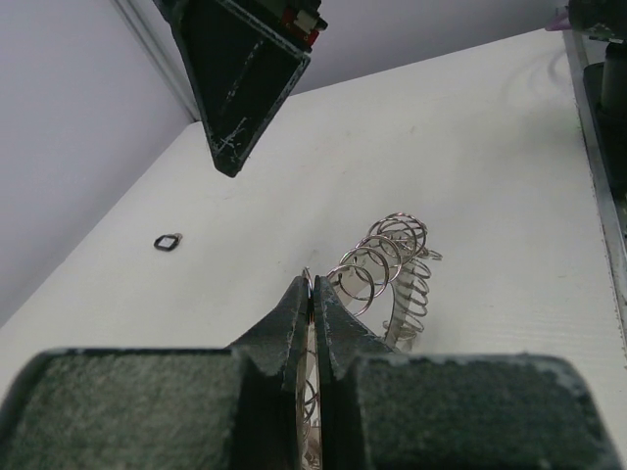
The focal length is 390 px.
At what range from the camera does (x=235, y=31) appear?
0.18 m

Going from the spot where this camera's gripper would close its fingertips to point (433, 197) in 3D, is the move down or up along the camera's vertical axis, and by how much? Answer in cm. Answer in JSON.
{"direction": "up", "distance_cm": 5.8}

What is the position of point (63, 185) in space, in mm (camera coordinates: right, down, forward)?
(-419, -89, 636)

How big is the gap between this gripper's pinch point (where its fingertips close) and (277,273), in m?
0.24

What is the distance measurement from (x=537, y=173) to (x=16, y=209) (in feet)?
2.27

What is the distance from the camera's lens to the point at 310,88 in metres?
0.74

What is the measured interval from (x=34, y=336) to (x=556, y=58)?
727 millimetres

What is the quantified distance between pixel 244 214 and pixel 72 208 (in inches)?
14.19

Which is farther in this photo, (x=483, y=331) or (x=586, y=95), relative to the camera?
(x=586, y=95)

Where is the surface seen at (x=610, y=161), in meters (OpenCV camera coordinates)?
(0.243, -0.064, 0.311)

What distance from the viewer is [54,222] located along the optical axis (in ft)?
2.04

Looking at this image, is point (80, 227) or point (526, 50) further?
point (80, 227)

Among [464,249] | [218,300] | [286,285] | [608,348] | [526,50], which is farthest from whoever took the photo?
[526,50]

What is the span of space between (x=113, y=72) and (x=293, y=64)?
2.272ft

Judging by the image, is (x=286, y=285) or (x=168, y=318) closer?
(x=286, y=285)

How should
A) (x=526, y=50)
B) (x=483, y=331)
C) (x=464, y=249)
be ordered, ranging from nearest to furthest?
(x=483, y=331), (x=464, y=249), (x=526, y=50)

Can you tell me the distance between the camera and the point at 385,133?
0.49 m

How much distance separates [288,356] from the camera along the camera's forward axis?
74mm

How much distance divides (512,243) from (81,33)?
2.547 ft

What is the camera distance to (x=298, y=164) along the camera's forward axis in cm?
52.1

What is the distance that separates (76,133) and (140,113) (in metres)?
0.14

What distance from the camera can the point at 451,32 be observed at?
0.60 meters

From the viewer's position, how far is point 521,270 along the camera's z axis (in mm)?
278

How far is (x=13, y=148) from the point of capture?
57.7cm

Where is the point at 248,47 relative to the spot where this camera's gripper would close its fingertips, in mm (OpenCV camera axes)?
(-31, -109, 33)

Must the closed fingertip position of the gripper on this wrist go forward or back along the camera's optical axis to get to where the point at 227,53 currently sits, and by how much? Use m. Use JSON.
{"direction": "forward", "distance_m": 0.034}

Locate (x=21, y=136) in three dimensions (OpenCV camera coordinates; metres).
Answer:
(-0.453, -0.158, 0.587)
